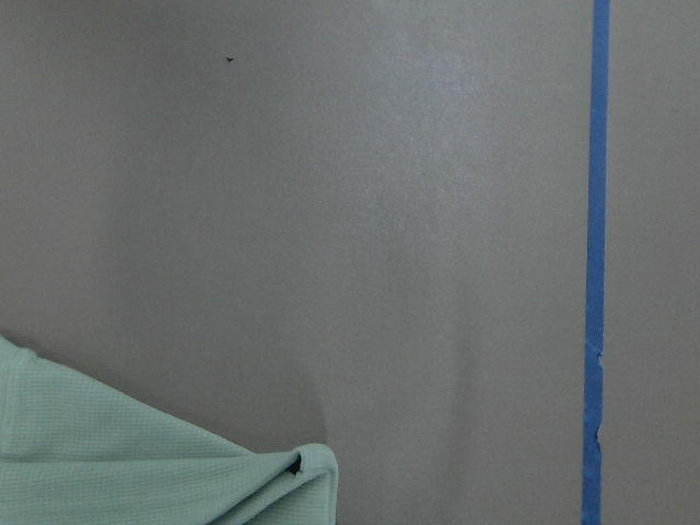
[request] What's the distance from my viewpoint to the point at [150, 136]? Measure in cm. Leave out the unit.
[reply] 27.8
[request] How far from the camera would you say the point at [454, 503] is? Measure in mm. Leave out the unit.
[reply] 254
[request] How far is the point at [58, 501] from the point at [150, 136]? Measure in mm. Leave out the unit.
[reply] 189
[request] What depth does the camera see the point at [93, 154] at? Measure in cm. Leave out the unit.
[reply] 27.4
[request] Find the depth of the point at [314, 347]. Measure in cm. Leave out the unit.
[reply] 26.2
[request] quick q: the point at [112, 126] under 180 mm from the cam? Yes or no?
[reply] no
